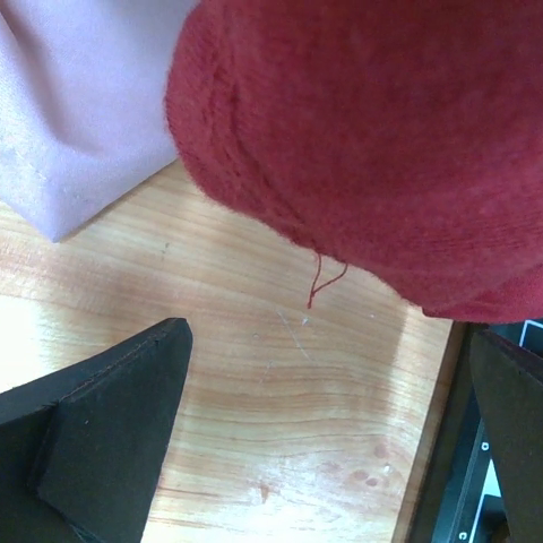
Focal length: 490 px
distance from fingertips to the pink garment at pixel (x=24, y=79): 10.7 cm.
